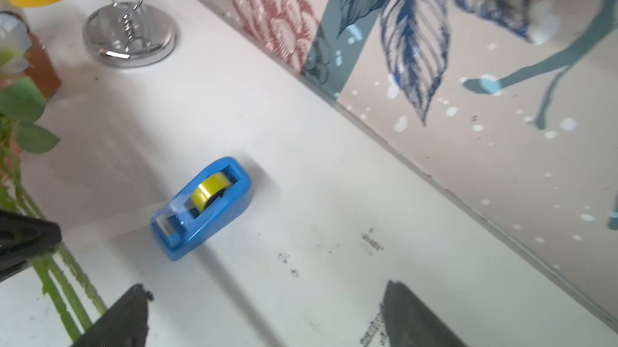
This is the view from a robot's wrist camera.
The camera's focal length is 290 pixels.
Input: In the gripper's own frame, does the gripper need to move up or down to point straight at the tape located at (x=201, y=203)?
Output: Down
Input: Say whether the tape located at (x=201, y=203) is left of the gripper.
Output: Yep
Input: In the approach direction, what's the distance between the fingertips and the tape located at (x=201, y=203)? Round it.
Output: Around 0.19 m
